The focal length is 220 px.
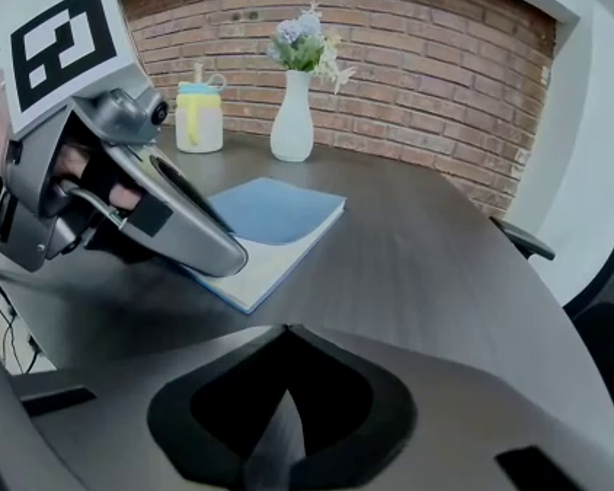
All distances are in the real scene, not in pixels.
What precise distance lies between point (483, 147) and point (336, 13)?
676 millimetres

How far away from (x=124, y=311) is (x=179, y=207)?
0.359ft

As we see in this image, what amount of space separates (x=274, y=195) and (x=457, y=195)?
0.462 meters

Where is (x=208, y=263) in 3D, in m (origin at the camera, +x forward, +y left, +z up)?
(0.120, 0.056, -0.011)

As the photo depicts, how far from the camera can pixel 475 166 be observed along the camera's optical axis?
66.2 centimetres

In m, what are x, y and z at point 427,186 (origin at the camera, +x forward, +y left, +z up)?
(0.497, -0.298, 0.138)

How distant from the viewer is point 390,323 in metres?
0.175

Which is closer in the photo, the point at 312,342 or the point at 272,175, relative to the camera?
the point at 312,342

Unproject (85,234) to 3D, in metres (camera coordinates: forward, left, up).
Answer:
(0.108, 0.149, 0.003)

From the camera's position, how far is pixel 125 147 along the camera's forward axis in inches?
3.26

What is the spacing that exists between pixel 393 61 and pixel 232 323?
820mm

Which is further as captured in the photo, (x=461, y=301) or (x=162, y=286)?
(x=461, y=301)

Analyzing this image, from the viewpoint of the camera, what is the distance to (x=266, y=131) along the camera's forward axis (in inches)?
29.46

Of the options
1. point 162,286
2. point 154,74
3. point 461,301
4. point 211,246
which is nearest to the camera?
point 211,246

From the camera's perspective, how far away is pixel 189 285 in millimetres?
170

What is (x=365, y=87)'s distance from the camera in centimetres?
60.5

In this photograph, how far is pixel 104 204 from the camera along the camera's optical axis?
0.282 feet

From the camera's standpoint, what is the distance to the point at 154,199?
0.090 m

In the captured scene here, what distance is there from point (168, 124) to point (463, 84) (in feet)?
3.891

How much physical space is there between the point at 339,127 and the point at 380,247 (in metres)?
0.600

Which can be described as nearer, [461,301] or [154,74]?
[461,301]

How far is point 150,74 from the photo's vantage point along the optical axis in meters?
0.675

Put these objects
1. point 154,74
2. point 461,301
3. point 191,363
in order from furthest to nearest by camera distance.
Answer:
point 154,74
point 461,301
point 191,363
